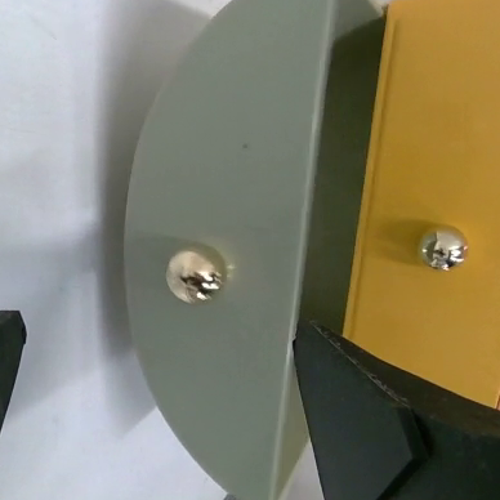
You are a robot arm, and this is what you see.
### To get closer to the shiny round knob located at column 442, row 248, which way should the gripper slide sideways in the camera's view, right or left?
right

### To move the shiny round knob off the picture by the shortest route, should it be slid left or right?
right

